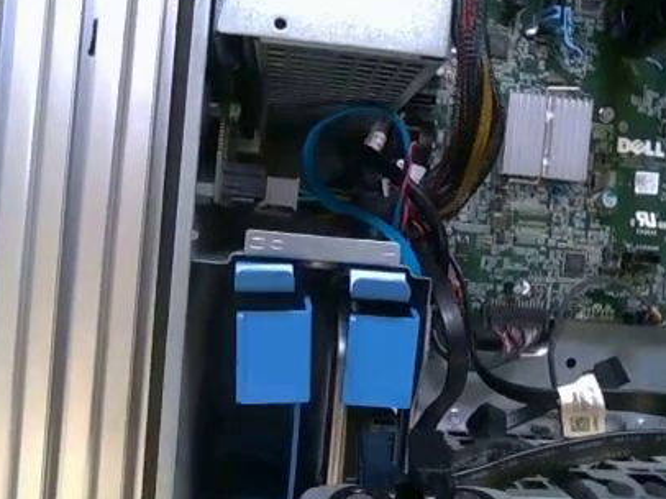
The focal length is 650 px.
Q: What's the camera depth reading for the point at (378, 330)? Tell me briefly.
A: 18.3 cm.
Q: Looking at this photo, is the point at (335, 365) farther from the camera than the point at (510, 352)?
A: no
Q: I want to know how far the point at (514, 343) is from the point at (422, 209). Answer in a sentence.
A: That's roughly 11.5 cm.
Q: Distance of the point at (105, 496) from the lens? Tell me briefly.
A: 33.1 cm, roughly.
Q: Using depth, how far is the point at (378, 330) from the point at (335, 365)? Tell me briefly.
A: Just about 1.8 cm.
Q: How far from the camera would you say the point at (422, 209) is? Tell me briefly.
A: Somewhere near 24.2 cm.
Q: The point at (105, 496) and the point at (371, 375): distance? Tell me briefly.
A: 21.4 cm
